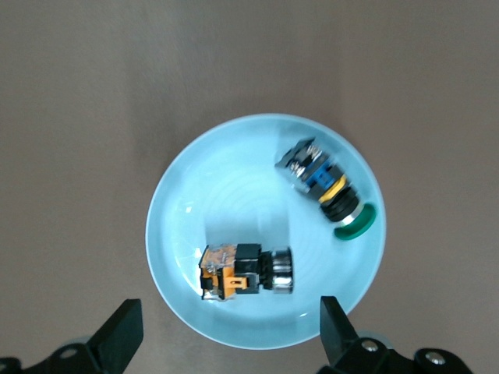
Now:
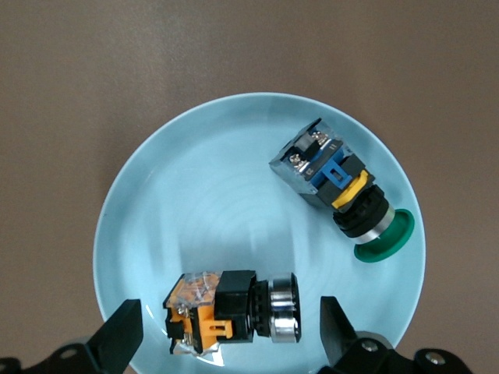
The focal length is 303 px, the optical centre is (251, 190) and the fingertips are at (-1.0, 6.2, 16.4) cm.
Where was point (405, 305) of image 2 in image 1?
[367, 273]
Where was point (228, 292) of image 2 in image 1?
[243, 258]
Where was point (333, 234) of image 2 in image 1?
[319, 219]
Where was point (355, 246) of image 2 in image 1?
[335, 229]
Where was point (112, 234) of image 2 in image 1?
[157, 216]
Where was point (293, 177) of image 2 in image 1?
[293, 178]
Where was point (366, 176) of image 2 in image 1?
[345, 179]
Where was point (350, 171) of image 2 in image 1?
[333, 176]
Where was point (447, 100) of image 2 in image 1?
[409, 121]
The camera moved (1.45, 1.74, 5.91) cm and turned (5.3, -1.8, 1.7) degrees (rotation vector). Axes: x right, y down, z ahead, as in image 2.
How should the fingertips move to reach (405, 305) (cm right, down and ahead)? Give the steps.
Match in image 1: (367, 273)
Lens distortion: small
Without the rotation = (367, 273) rotated by (-5.3, 1.8, -1.7) degrees = (385, 301)
Disparity in x = 385 - 405 = -20 px
Pixels from centre = 385 - 251 = 134 px
Depth = (focal length * move right - pixels from centre * move ahead) / disparity = (303 * 1.45 - 134 * 5.91) / (-20) = (439.35 - 791.94) / (-20) = -352.59 / (-20) = 17.6 cm
Right of the camera = (x - centre x) * depth / focal length = (405 - 251) * 17.6 / 303 = 8.9 cm
Down from the camera = (y - centre y) * depth / focal length = (305 - 190) * 17.6 / 303 = 6.7 cm
From the fingertips = (right, down, depth) - fingertips = (8.9, 6.7, 17.6) - (-1.0, 6.2, 16.4) = (9.9, 0.5, 1.2) cm
Between the fingers? no
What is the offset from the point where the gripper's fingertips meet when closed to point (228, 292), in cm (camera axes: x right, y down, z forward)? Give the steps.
Match in image 1: (243, 258)
Lens distortion: small
Without the rotation = (243, 258) rotated by (-5.3, 1.8, -1.7) degrees = (255, 288)
Disparity in x = 255 - 228 = 27 px
Pixels from centre = 255 - 251 = 4 px
Depth = (focal length * move right - pixels from centre * move ahead) / disparity = (303 * 1.45 - 4 * 5.91) / 27 = (439.35 - 23.64) / 27 = 415.71 / 27 = 15.4 cm
Right of the camera = (x - centre x) * depth / focal length = (228 - 251) * 15.4 / 303 = -1.2 cm
Down from the camera = (y - centre y) * depth / focal length = (292 - 190) * 15.4 / 303 = 5.2 cm
From the fingertips = (right, down, depth) - fingertips = (-1.2, 5.2, 15.4) - (-1.0, 6.2, 16.4) = (-0.2, -1.0, -1.0) cm
Between the fingers? maybe
